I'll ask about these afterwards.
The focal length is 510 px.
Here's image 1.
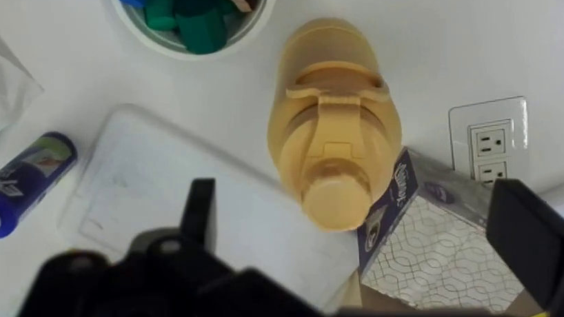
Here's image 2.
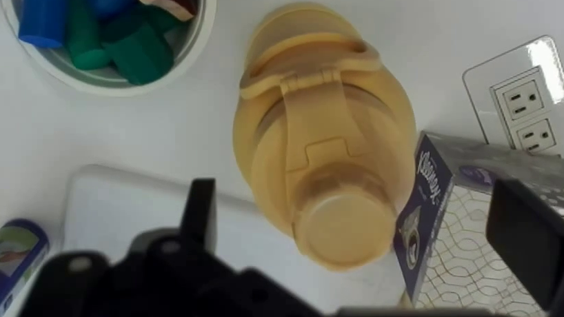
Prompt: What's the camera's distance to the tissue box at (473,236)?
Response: 14.2 inches

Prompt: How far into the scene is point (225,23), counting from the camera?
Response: 15.9 inches

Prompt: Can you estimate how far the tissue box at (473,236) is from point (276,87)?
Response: 8.8 inches

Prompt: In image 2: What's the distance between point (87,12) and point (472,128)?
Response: 13.0 inches

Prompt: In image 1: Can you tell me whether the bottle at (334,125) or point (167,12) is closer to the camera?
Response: The bottle at (334,125)

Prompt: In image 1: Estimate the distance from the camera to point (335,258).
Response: 23.7 inches

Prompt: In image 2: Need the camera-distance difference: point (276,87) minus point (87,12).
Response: -6.2 inches

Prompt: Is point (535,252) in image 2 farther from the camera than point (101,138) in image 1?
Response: No

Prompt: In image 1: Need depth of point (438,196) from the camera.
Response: 18.3 inches

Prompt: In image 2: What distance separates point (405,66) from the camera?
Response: 16.7 inches

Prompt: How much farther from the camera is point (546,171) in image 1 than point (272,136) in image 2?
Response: 14.2 inches

